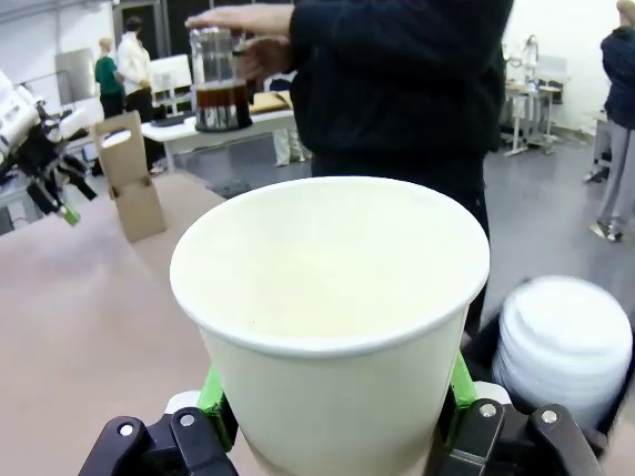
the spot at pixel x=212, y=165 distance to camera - 14.9 feet
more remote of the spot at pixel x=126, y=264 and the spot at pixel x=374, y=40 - The spot at pixel x=126, y=264
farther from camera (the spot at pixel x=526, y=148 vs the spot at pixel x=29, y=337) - The spot at pixel x=526, y=148
